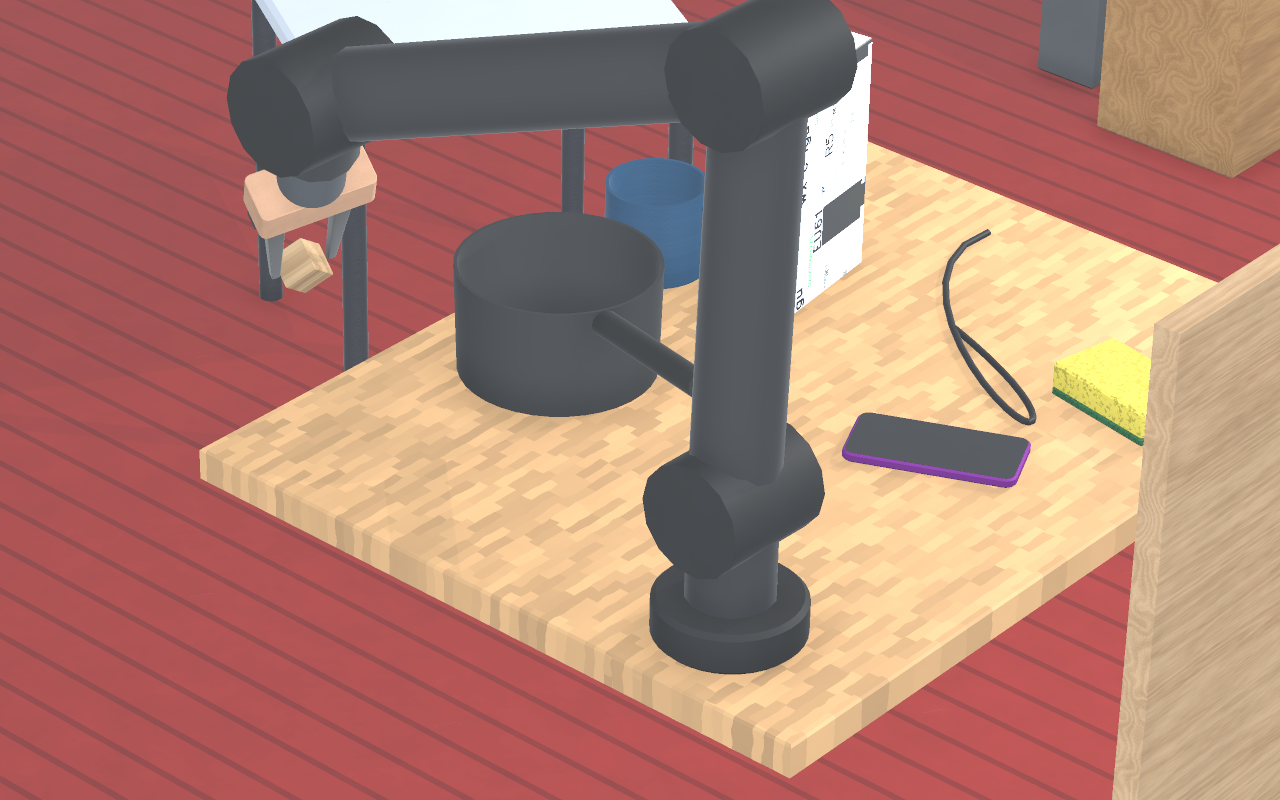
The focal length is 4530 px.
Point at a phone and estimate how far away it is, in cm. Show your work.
Pixel: (936, 449)
Endpoints: (849, 435), (1024, 464)
Size in the image = √((1024 - 849)² + (464 - 435)²) = 177 px
Physical size ≈ 14.1 cm
Depth = focal length × physical size / size in the image = 4530 × 14.1 / 177 = 360.9 cm
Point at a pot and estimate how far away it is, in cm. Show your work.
Pixel: (561, 345)
Endpoints: (455, 317), (661, 310)
Size in the image = √((661 - 455)² + (317 - 310)²) = 206 px
Physical size ≈ 16.5 cm
Depth = focal length × physical size / size in the image = 4530 × 16.5 / 206 = 362.8 cm
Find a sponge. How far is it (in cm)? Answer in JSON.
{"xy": [1107, 386], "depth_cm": 361.4}
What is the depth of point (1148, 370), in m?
3.637
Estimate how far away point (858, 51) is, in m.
3.717
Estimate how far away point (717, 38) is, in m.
3.054
